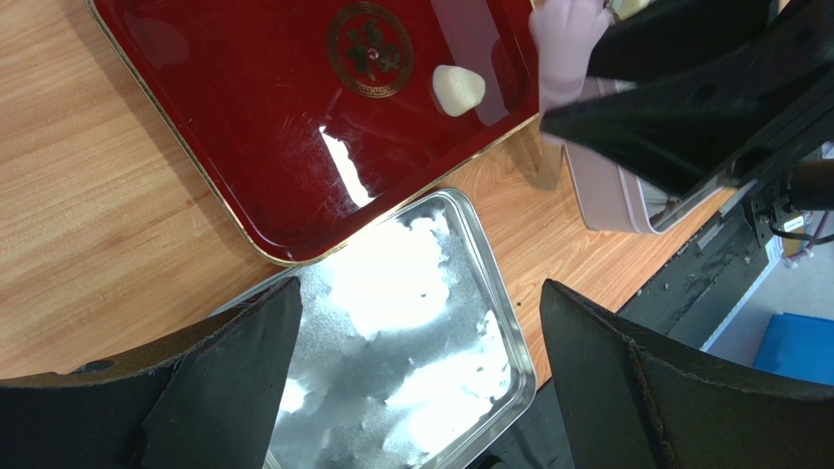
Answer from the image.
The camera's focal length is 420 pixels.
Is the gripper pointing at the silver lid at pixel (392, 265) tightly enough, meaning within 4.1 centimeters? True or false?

False.

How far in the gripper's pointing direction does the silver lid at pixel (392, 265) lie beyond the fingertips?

7.8 centimeters.

